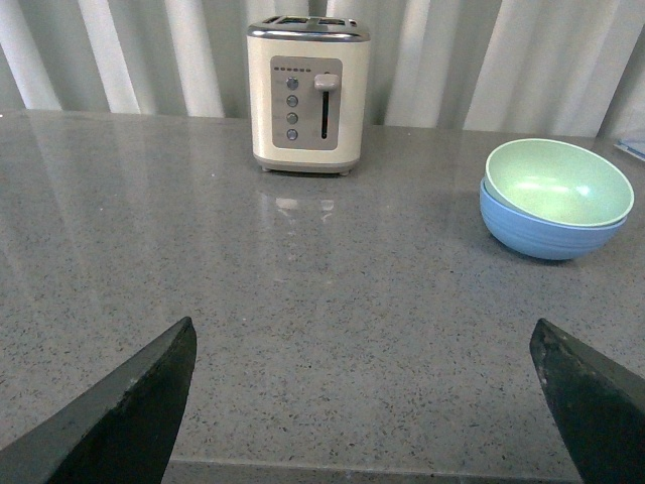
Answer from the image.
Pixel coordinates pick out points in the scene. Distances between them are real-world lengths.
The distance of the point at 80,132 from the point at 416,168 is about 58.7 cm.
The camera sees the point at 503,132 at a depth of 78.9 cm.
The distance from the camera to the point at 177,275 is 35.9 cm.
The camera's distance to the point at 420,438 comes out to 23.2 cm.
